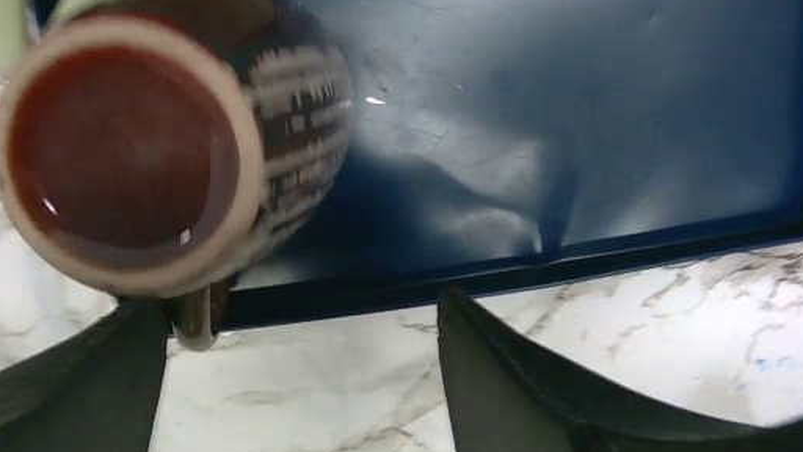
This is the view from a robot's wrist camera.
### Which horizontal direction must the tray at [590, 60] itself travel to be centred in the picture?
Left.

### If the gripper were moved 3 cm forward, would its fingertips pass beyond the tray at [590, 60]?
Nope.

